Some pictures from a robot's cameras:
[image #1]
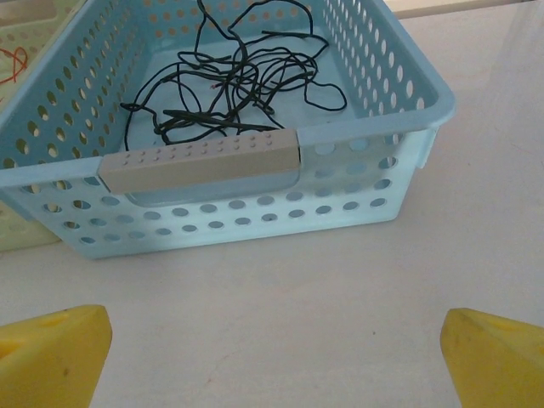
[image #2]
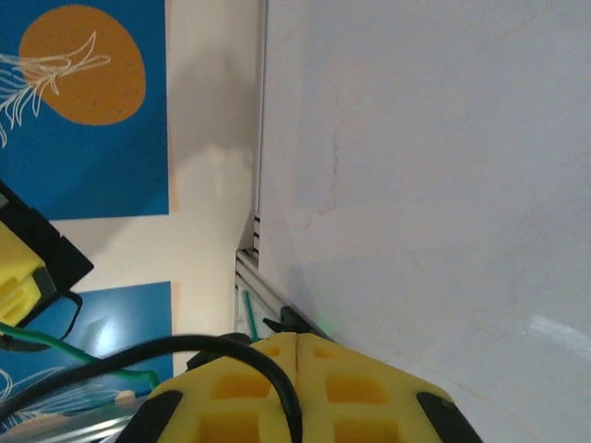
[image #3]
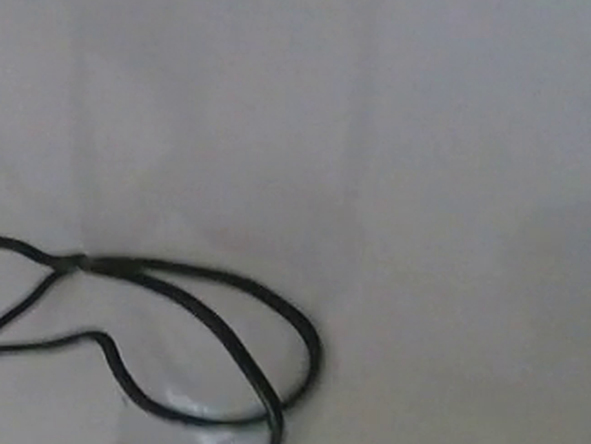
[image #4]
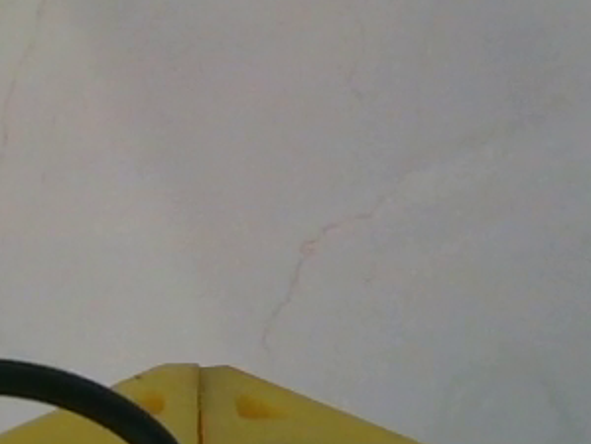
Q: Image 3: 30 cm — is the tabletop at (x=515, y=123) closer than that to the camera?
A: Yes
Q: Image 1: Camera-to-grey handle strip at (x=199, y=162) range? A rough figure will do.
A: 13 cm
